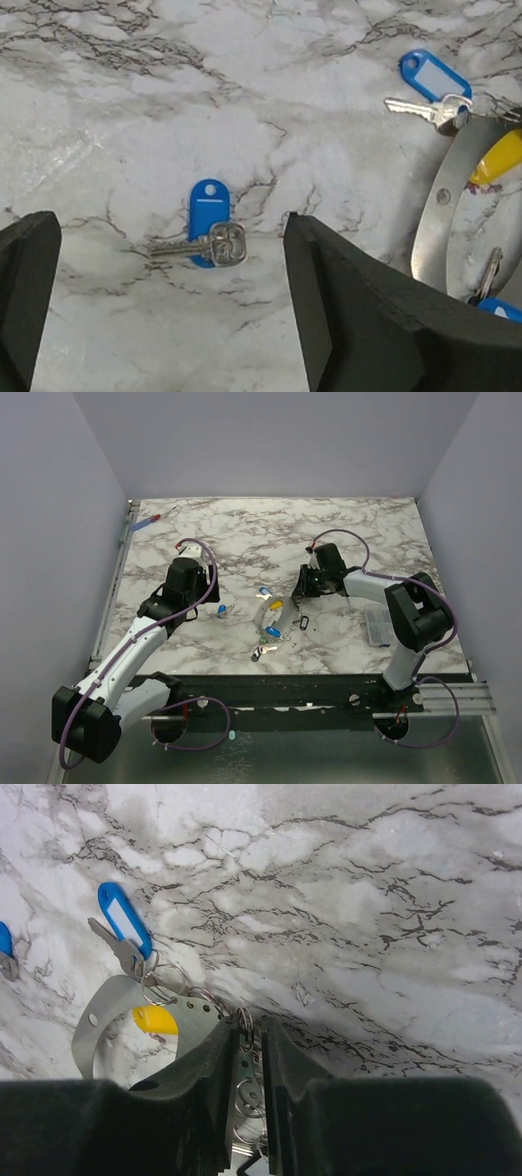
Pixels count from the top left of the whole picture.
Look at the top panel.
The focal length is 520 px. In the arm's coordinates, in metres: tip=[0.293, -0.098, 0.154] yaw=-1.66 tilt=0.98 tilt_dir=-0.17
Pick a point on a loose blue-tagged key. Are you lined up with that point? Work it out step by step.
Loose blue-tagged key: at (210, 234)
Spot straight below the gripper: (152, 220)
Offset right in the picture ≈ 0.032 m
Offset up in the picture ≈ -0.008 m
Picture right, in the arm's axes = (cos(yaw), sin(yaw)) = (cos(-1.66), sin(-1.66)) = (-0.089, -0.996)
Picture up, in the arm's axes = (-sin(yaw), cos(yaw)) = (0.996, -0.089)
Move = offset right × picture right + offset up × picture up = 0.032 × (-0.089, -0.996) + (-0.008) × (0.996, -0.089) = (-0.011, -0.031) m
Goal = tip + move = (0.293, -0.098) + (-0.011, -0.031) = (0.282, -0.129) m
Distance to move = √((-0.011)² + (-0.031)²) = 0.033 m
Lined up (within 0.02 m)? 0.033 ≥ 0.02, so no
